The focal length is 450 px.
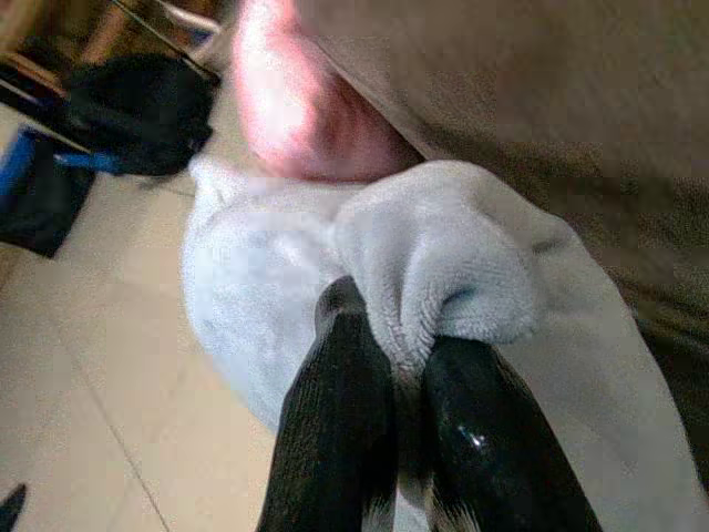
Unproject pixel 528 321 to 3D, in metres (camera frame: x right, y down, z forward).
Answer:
(0.025, 0.008, 0.065)

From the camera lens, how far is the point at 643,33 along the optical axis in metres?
0.10

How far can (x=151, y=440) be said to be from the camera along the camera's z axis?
867mm

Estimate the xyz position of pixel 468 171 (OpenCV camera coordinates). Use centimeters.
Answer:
(2.3, -2.0, 9.2)

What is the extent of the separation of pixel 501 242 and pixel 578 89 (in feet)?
0.27

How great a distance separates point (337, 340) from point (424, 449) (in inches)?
0.82

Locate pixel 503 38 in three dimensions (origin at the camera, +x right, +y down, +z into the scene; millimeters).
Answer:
(43, -67, 131)

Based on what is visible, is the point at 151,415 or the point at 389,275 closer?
the point at 389,275

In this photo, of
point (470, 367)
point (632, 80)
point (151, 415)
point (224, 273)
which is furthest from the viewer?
point (151, 415)

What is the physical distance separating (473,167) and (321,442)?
0.07 m

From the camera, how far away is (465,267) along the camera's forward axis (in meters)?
0.07

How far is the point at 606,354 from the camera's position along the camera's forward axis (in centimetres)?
10.6

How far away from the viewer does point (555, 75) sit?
12.5 cm

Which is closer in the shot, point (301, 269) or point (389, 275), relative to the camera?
point (389, 275)

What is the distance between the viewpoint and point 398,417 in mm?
68

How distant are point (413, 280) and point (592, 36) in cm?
8.9

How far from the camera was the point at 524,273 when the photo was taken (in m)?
0.07

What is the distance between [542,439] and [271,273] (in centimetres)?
9.1

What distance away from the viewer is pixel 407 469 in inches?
2.76

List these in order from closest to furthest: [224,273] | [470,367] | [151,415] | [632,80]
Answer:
[470,367] → [632,80] → [224,273] → [151,415]

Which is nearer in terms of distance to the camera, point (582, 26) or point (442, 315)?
point (442, 315)

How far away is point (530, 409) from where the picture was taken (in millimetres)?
61
